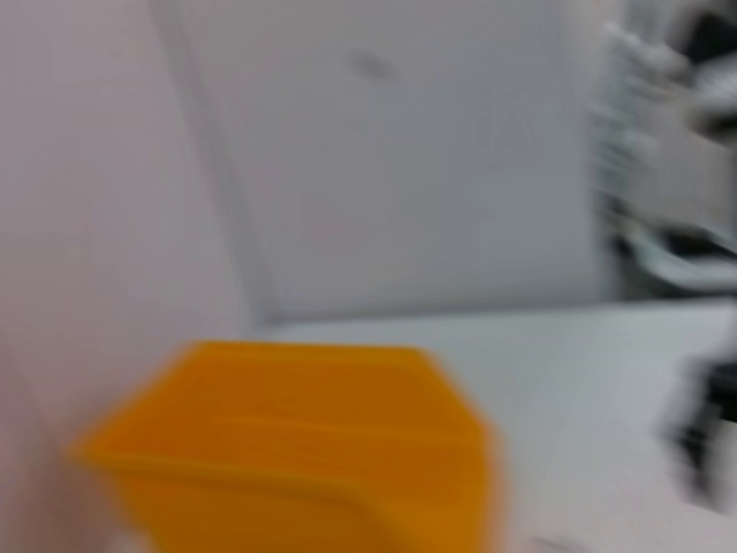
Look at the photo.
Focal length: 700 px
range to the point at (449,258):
785mm
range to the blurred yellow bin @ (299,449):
539mm
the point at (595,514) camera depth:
489mm
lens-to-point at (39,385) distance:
494mm
